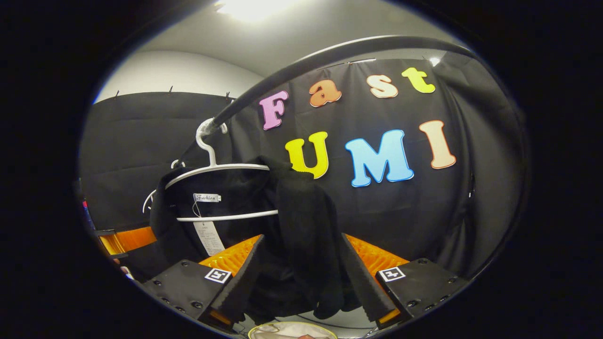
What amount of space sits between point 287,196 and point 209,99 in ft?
4.285

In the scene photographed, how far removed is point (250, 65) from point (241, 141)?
92.43 inches

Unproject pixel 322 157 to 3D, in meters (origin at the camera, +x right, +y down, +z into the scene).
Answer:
(0.113, -0.101, 0.868)

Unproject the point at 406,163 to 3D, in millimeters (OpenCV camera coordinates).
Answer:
(534, -60, 648)

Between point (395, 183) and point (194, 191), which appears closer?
point (194, 191)

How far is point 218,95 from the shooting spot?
1.027 meters

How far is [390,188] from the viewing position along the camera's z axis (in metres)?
0.690

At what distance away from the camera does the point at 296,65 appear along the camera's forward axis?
105 mm

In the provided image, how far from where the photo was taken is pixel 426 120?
0.577m

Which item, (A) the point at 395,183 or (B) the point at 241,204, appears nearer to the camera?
(B) the point at 241,204

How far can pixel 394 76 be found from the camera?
662mm

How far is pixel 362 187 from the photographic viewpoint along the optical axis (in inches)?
30.06

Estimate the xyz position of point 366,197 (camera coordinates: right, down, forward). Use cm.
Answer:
(34.0, 14.5, 75.1)

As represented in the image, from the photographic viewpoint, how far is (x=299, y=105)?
3.095 ft

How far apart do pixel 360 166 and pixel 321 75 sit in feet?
2.641

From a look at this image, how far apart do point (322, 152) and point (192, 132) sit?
3.257 ft

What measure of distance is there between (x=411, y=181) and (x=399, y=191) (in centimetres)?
8.9

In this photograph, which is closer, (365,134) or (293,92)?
(365,134)

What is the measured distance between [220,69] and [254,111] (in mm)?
2277

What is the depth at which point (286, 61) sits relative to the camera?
205.2 cm

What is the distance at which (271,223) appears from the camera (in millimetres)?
258

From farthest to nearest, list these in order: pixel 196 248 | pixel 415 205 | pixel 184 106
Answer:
pixel 184 106
pixel 415 205
pixel 196 248

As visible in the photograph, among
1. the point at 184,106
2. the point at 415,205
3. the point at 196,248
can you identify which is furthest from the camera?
the point at 184,106
